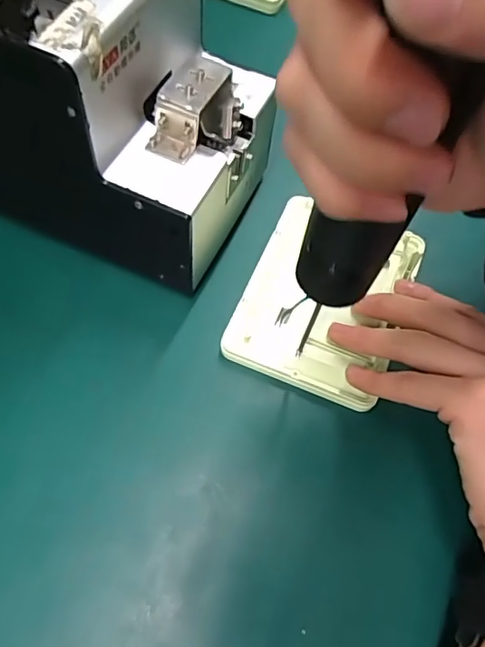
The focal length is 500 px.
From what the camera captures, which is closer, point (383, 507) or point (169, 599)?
point (169, 599)

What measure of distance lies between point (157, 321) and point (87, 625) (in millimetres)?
175

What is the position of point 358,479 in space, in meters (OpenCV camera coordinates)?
(0.066, 0.089, 0.285)

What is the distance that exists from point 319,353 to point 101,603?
17.9 centimetres

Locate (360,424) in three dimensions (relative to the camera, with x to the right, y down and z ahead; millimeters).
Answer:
(69, 60, 297)

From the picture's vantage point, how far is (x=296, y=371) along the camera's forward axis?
0.988 feet

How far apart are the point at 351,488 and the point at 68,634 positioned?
16.4 centimetres

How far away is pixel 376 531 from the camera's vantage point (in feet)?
0.889

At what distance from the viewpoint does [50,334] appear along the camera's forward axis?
0.326 m

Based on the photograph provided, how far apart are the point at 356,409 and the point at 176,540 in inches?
5.02

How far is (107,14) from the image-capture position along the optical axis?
23.3cm

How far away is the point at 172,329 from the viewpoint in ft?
1.064

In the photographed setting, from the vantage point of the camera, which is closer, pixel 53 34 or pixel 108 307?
pixel 53 34

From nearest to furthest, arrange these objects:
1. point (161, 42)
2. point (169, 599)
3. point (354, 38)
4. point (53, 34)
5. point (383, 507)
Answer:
1. point (354, 38)
2. point (53, 34)
3. point (169, 599)
4. point (383, 507)
5. point (161, 42)

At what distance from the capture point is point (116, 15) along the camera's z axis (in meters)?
0.235

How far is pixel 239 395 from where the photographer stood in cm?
30.3

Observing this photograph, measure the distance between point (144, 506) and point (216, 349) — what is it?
0.338 ft

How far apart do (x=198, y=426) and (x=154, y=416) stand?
28 millimetres

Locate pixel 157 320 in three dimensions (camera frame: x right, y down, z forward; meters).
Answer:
(-0.056, -0.001, 0.326)

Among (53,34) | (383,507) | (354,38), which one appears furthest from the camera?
(383,507)

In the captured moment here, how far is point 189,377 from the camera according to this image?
311 millimetres

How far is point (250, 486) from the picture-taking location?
27.9 cm

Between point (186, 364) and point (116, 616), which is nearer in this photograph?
point (116, 616)
